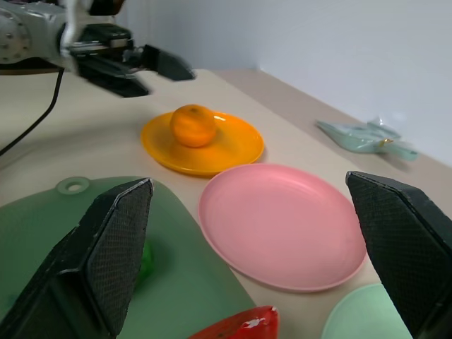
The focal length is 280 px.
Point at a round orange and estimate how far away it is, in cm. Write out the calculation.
Position in the image: (192, 123)
Endpoints: (170, 126), (215, 126)
Apparent span = 215 − 170 = 45 px
True span ≈ 7.4 cm
Depth = focal length × true span ÷ apparent span = 280 × 7.4 ÷ 45 = 46.0 cm
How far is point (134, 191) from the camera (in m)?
0.084
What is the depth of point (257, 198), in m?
0.366
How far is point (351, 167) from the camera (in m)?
0.479
